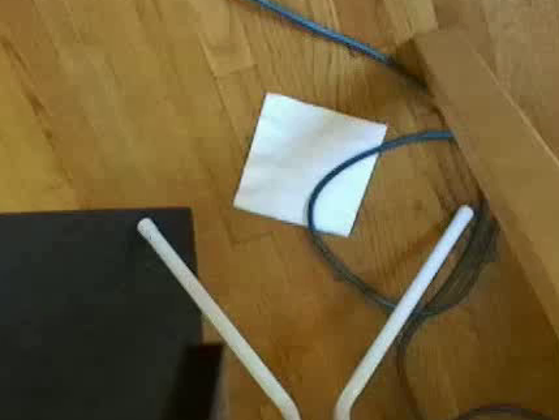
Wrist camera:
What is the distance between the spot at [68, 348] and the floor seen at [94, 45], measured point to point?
About 45cm.
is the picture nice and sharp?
not really, it's a bit soft and low-res, with some blur near the bottom.
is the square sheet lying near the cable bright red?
no, it's white
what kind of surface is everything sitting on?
it looks like a wooden floor with visible planks and grain.
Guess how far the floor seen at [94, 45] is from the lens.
Approximately 120cm.
